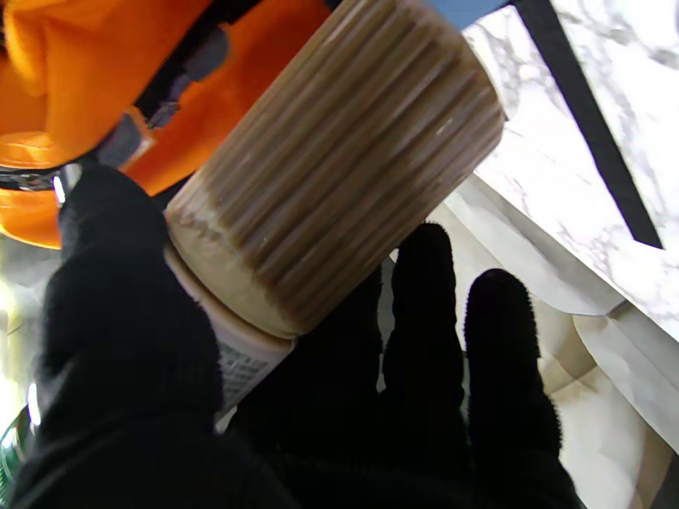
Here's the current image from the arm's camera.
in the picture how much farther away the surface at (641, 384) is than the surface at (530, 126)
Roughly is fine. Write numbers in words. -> two hundred thirty-five millimetres
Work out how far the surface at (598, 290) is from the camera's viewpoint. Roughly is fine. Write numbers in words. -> five hundred ninety millimetres
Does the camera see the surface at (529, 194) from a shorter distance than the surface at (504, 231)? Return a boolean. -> true
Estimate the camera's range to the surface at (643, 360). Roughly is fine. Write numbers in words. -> five hundred fifty-seven millimetres
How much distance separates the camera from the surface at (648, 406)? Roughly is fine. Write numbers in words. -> five hundred forty-six millimetres
